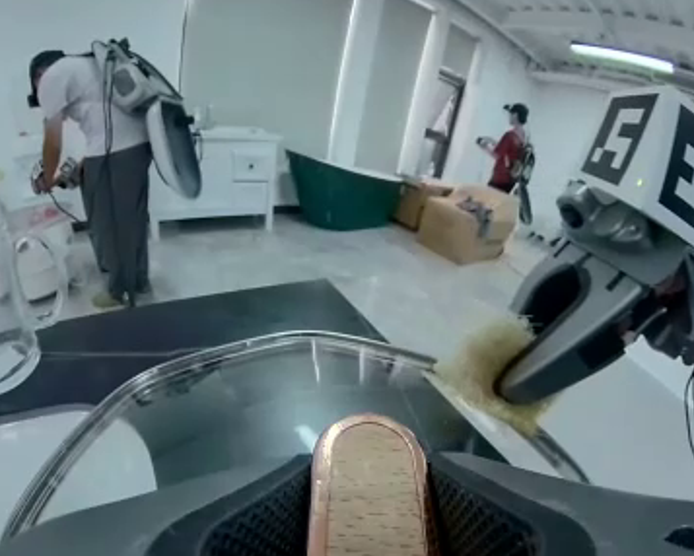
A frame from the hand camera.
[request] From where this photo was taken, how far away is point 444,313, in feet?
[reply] The estimated depth of point 444,313 from the camera is 5.8 ft.
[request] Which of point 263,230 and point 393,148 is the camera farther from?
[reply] Of the two, point 263,230 and point 393,148, the farther is point 393,148.
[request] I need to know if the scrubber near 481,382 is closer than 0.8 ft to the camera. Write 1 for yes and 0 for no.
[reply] 1
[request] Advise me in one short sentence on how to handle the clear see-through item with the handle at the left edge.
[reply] Hold it securely by its handle and set it down gently so it doesn't crack.
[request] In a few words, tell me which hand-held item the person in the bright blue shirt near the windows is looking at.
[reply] That person's shirt is red, not blue.
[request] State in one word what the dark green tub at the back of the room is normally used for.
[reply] Bathing
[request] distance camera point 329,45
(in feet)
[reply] Point 329,45 lies at roughly 8.4 ft from the camera.
